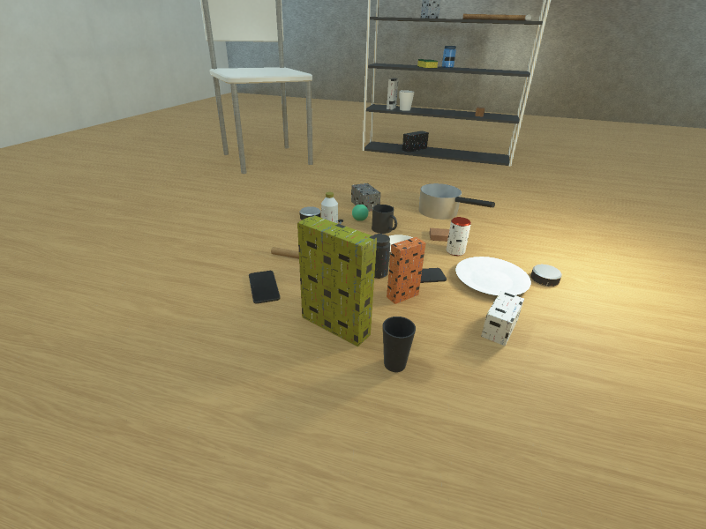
Report the point-to-point distance between point [472, 284] and the can at pixel [458, 235].
Options: 20.1 cm | 4.9 cm | 40.6 cm | 9.9 cm

20.1 cm

Estimate the distance from the camera to the plate at pixel [492, 276].
Options: 186.1 cm | 84.3 cm | 125.3 cm | 276.4 cm

125.3 cm

Next, the distance between point [62, 457] and the mug at pixel [383, 219].
Options: 160.7 cm | 230.7 cm | 112.0 cm

112.0 cm

